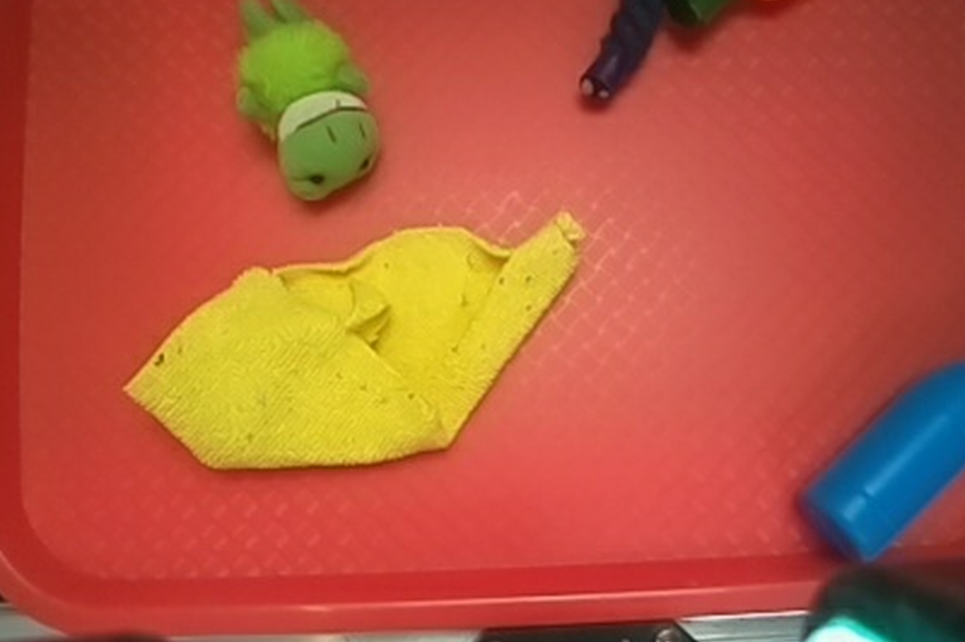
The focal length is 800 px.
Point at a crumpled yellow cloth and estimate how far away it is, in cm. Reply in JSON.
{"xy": [351, 355], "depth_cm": 29.6}
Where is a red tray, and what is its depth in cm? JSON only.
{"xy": [507, 539], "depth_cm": 30.4}
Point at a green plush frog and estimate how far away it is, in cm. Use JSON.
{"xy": [307, 107], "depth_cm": 28.6}
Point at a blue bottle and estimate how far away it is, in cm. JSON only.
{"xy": [920, 445], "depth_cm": 28.1}
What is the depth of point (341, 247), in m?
0.312
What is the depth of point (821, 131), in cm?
31.9
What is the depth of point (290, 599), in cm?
28.9
